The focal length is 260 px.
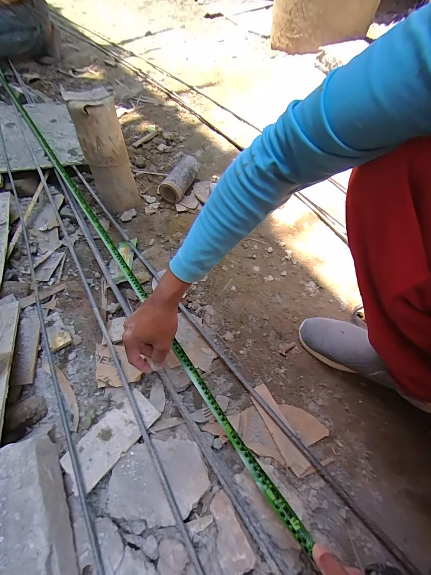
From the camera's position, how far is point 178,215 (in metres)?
0.839

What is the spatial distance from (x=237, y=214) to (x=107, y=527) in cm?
47.8

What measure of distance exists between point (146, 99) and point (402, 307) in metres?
1.671

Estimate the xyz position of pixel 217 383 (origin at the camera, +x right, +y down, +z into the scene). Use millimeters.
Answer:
(3, 195, 523)

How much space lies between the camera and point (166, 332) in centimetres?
39.2

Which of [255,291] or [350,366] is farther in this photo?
[255,291]

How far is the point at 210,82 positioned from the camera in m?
1.458

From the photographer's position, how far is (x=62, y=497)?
0.381m

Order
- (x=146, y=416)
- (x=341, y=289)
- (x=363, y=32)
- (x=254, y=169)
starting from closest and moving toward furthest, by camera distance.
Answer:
(x=254, y=169)
(x=146, y=416)
(x=341, y=289)
(x=363, y=32)

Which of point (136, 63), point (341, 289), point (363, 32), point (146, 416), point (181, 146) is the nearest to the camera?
point (146, 416)

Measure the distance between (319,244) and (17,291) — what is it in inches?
32.06

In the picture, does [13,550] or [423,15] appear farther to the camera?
[13,550]

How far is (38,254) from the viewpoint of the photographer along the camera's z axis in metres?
0.764

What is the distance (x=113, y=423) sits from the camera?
459 millimetres

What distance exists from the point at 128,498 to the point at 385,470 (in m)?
0.422

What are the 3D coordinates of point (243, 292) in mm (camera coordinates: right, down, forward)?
(72, 12, 657)

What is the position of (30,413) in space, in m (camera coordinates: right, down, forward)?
(-0.346, 0.235, 0.482)

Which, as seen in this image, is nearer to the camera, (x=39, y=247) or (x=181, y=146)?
(x=39, y=247)

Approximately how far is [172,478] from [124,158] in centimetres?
77.5

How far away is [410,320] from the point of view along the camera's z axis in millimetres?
298

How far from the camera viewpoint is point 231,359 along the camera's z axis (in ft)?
1.801

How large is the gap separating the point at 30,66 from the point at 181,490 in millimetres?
2432

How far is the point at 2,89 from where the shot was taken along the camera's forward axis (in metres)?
1.345
